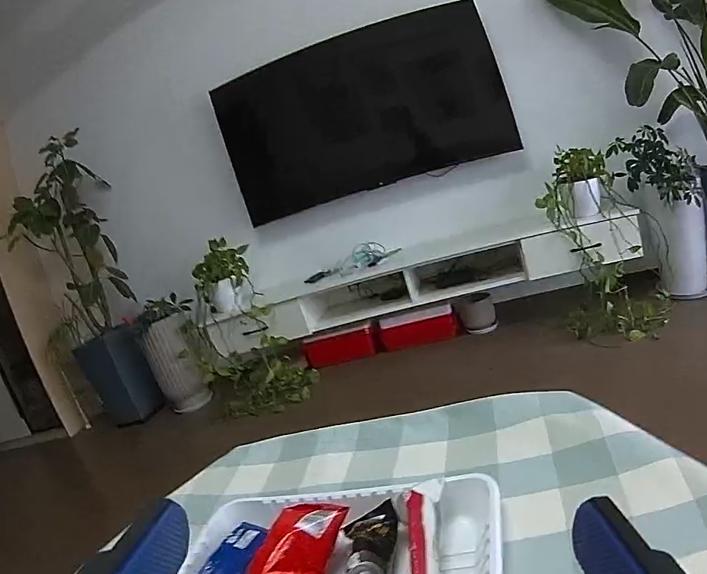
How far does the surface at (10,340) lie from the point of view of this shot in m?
2.52 m
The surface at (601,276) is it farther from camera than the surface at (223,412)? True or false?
false
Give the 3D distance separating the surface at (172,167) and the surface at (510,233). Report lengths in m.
1.73 m
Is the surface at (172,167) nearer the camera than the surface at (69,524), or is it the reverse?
the surface at (69,524)
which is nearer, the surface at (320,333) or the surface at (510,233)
the surface at (510,233)
